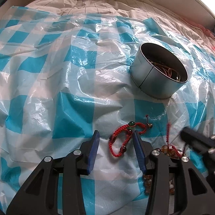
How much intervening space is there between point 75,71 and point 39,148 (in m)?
0.111

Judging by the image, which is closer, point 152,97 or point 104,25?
point 152,97

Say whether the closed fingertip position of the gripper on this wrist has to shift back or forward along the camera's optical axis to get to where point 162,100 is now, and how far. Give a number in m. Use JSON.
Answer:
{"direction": "forward", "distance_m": 0.024}

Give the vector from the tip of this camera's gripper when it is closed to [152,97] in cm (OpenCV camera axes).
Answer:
(6.2, -5.1, 2.2)

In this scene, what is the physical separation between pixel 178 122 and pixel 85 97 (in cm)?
15.1

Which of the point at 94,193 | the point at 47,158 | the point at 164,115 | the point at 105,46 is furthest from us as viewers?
the point at 105,46

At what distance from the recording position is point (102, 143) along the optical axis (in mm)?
116

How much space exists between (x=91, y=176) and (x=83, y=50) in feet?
0.654

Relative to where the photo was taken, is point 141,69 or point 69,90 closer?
point 69,90

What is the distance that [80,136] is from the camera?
105 millimetres

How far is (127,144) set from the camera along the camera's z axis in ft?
0.394

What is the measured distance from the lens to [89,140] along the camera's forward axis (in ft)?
0.321

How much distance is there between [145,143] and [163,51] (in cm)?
17.9

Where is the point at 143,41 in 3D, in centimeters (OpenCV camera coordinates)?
(9.5, -18.3, 22.7)

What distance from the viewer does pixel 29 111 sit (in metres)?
0.102

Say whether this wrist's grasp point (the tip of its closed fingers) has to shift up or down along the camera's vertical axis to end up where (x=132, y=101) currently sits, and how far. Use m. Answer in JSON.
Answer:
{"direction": "up", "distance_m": 0.043}

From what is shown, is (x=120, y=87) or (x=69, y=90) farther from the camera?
(x=120, y=87)

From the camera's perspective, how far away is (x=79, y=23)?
0.233 metres

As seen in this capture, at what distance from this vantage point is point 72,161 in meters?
0.067

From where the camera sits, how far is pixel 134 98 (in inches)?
5.70

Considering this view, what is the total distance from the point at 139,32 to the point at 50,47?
26.8 cm

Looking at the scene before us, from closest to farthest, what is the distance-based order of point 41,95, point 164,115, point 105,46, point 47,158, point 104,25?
point 47,158, point 41,95, point 164,115, point 105,46, point 104,25

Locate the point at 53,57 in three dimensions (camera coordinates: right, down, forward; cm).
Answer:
(-10.5, -9.5, 15.9)

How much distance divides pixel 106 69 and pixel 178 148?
0.170 m

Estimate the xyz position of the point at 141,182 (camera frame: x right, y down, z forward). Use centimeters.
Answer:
(4.1, 9.6, 9.9)

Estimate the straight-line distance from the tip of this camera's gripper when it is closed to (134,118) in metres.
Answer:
0.033

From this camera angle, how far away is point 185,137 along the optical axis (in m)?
0.092
